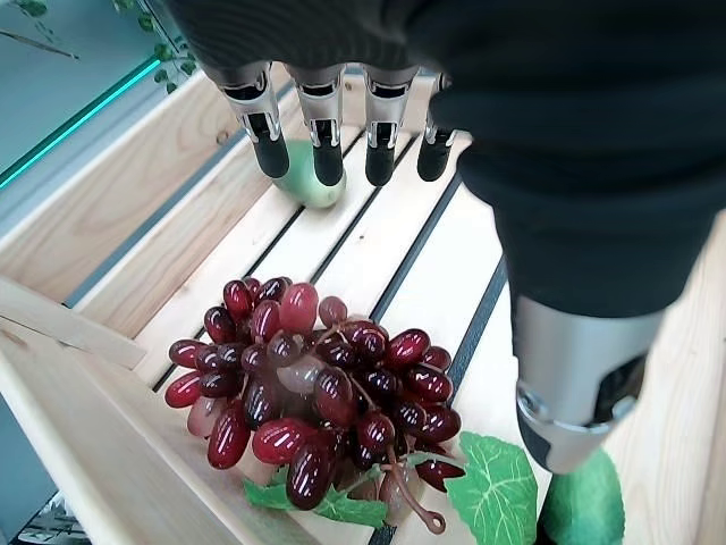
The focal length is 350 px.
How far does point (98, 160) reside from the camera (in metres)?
0.268

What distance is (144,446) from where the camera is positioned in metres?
0.177

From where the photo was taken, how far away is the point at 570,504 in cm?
19.0

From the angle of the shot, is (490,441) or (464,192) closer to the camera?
(490,441)

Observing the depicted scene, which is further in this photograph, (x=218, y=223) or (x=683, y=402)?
(x=218, y=223)

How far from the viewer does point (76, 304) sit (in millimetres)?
283

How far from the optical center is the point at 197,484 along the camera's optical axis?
6.90 inches

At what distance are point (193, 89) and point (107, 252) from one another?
0.157 m

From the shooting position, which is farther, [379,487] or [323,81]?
[379,487]

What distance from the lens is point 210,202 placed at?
35.8cm

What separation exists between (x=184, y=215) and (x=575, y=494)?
0.368 meters

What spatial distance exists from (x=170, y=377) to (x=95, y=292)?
0.091 metres

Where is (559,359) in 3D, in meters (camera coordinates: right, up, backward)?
(0.036, -0.013, -0.068)

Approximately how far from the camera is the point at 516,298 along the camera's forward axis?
69mm

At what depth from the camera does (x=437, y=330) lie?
0.271 meters

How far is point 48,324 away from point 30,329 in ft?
0.039

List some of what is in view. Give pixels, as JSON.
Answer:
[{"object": "red grapes", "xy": [317, 399]}]

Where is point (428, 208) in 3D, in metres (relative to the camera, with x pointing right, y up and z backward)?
(0.055, 0.080, -0.337)
